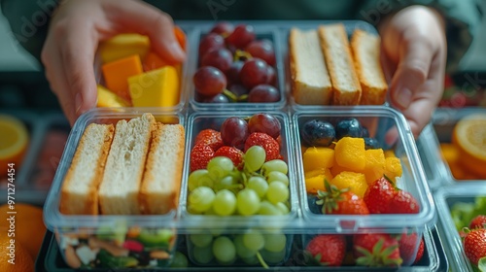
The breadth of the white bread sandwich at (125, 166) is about 0.026 metres.
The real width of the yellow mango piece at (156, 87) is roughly 0.039 metres.
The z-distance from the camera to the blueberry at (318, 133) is 0.576 metres.
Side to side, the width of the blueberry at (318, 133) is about 0.019 metres.
